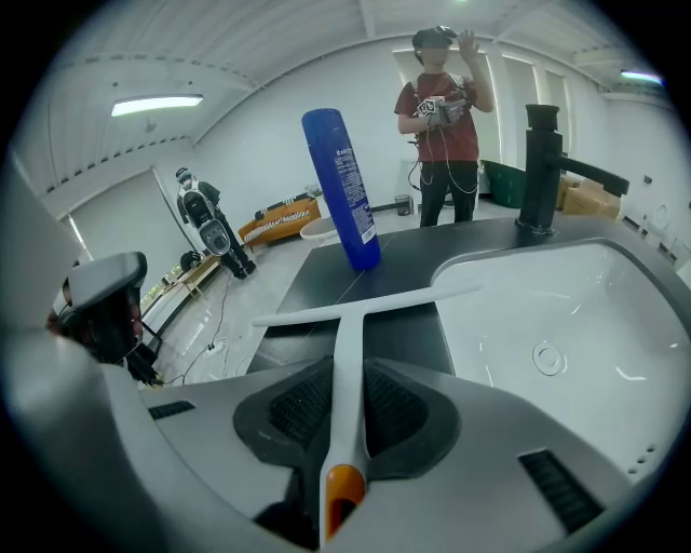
[INFO] the surface at (310, 248) camera distance: 2.33 meters
[INFO] d_depth(the surface at (303, 166), the surface at (411, 238)): 2.23 meters
[INFO] estimated depth of the surface at (245, 280): 2.17 meters
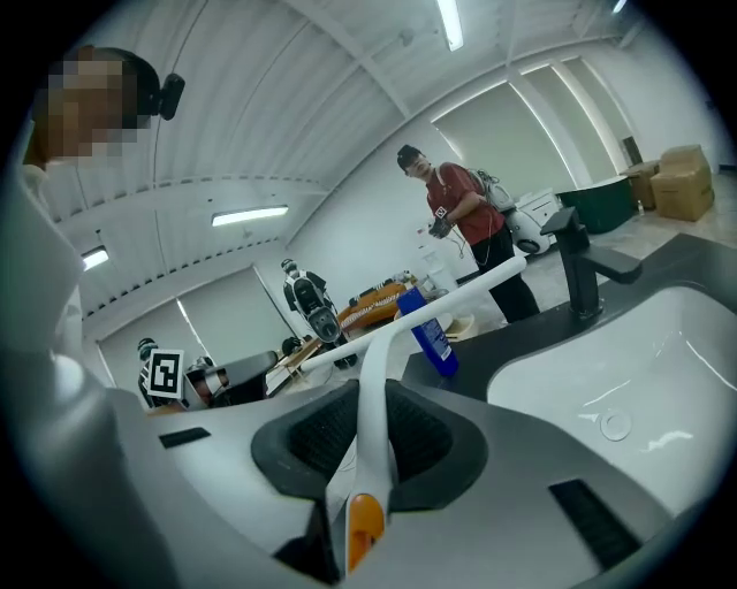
[INFO] the surface at (373, 314) camera distance: 3.11 meters
[INFO] d_depth(the surface at (306, 255), the surface at (439, 287)): 1.39 meters
[INFO] estimated depth of the surface at (399, 239): 3.04 meters
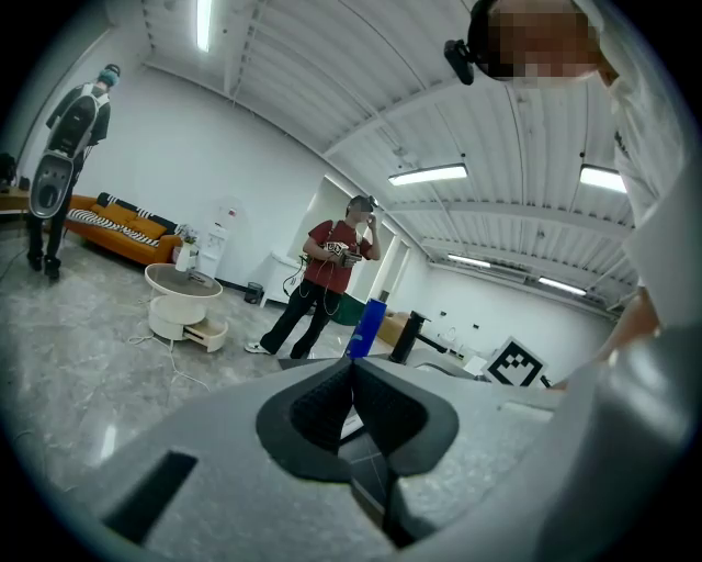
[INFO] the surface at (262, 234) camera distance: 2.50 meters
[INFO] d_depth(the surface at (418, 295), the surface at (337, 189)): 2.67 meters
[INFO] estimated depth of the surface at (357, 276): 3.95 meters
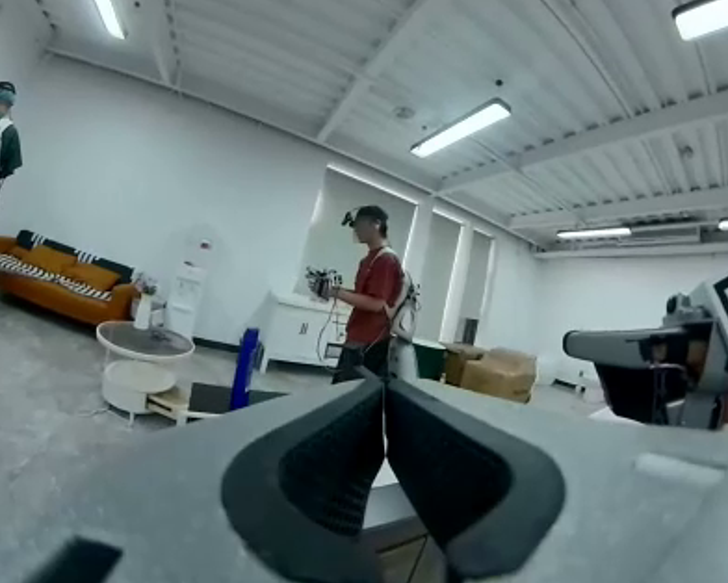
[INFO] the surface at (604, 23) camera distance: 0.85 meters
[INFO] d_depth(the surface at (351, 201), the surface at (489, 119)): 1.89 meters
[INFO] estimated depth of the surface at (231, 262): 3.08 meters
